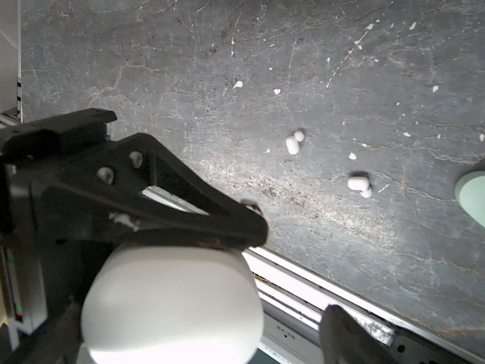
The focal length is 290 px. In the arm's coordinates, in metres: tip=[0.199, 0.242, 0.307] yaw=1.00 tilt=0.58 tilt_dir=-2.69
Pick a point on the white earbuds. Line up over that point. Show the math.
White earbuds: pixel (292, 144)
Where the gripper would land: (199, 317)
Offset right in the image ≈ -0.029 m, ignoring height (the point only appears right of the landing spot because of the viewpoint)
Offset up in the image ≈ 0.012 m
Image right, in the arm's axes = (cos(yaw), sin(yaw)) = (cos(1.00), sin(1.00)) = (0.540, 0.841)
Image up, in the arm's axes = (-sin(yaw), cos(yaw)) = (-0.841, 0.540)
Move = offset right × image right + offset up × image up = -0.029 × (0.540, 0.841) + 0.012 × (-0.841, 0.540) = (-0.026, -0.018) m
Target = tip + move = (0.199, 0.242) + (-0.026, -0.018) = (0.173, 0.224) m
Length of the move = √((-0.026)² + (-0.018)²) = 0.032 m
Lined up before moving (within 0.02 m)? 0.032 ≥ 0.02, so no
